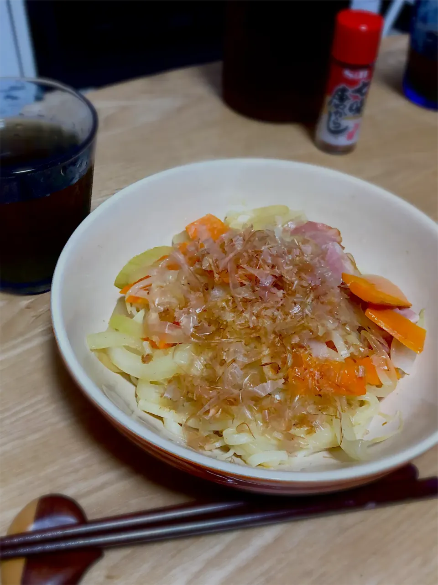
- the sliced carrot located at [325, 376] distance from lens: 0.328 m.
- farther target (pixel [45, 190], the red plastic cap located at [357, 37]): The red plastic cap located at [357, 37].
- pixel [2, 152] observed depth: 0.360 m.
- lens-to-stir-fried udon noodle located at [258, 339] distance: 0.336 m.
- camera-nearest of the red cap spice shaker located at [349, 79] and pixel [10, 388]: Pixel [10, 388].
- point-to-point distance the red cap spice shaker located at [349, 79]–the stir-fried udon noodle located at [258, 339]: 0.191 m.
- Euclidean distance the sliced carrot located at [325, 376] to the red plastic cap located at [357, 37]: 0.207 m.
